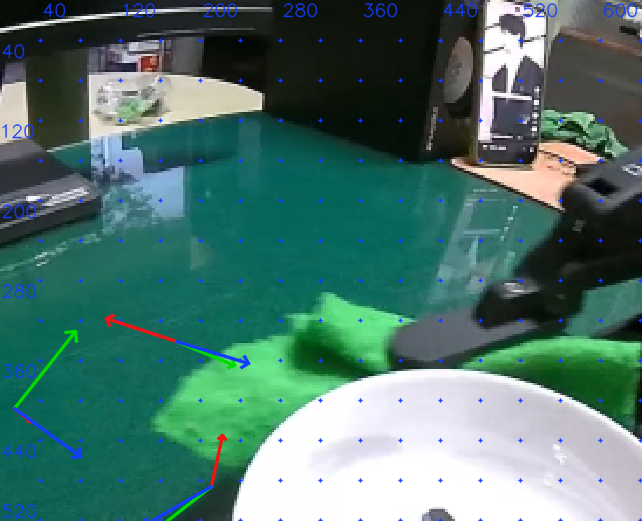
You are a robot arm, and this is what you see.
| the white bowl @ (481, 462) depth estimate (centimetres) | 15 |
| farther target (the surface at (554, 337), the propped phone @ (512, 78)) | propped phone @ (512, 78) |
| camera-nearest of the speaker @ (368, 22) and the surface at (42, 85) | speaker @ (368, 22) |
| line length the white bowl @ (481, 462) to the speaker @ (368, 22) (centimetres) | 43 |
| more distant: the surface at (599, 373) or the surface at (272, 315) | surface at (272, 315) |
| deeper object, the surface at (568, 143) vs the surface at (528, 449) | surface at (568, 143) |
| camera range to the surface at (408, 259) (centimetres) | 34 |
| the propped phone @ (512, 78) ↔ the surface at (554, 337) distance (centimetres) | 39 |
